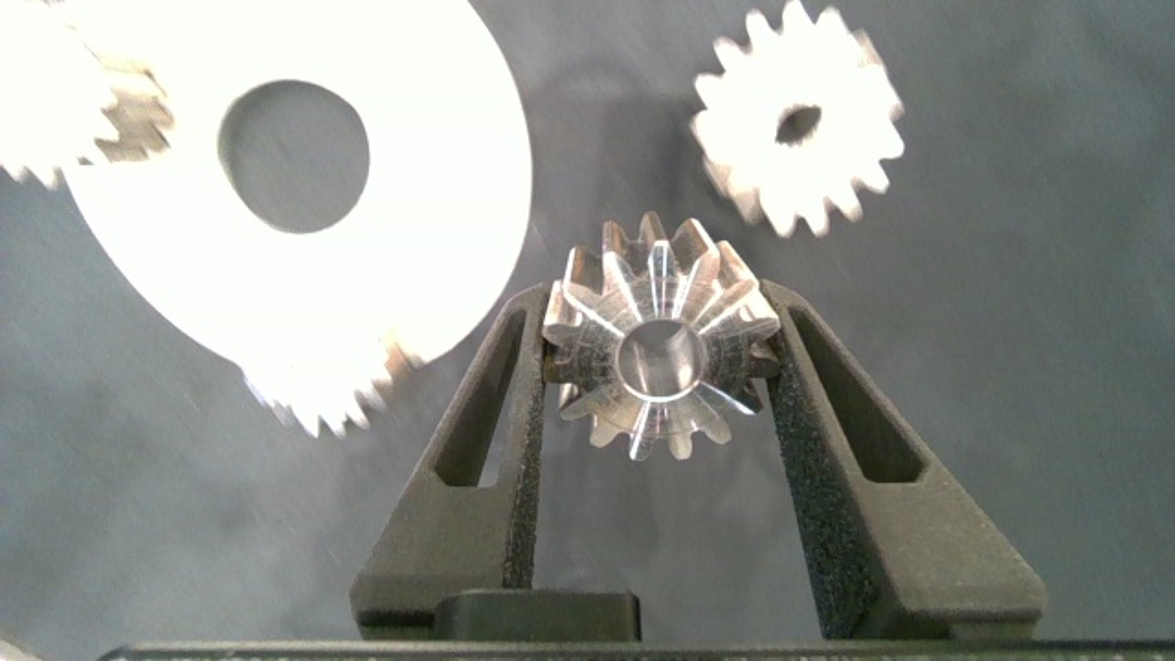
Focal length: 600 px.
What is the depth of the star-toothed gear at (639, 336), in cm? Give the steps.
Real span ≈ 3.9 cm
Edge pixels: (548, 340), (775, 331)
Span in pixels = √((775 − 548)² + (340 − 331)²) = 227 px
Depth = focal length × real span ÷ span in pixels = 600 × 3.9 ÷ 227 = 10.3 cm
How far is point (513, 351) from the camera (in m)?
0.10
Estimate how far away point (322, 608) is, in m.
0.23
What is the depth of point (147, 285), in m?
0.19
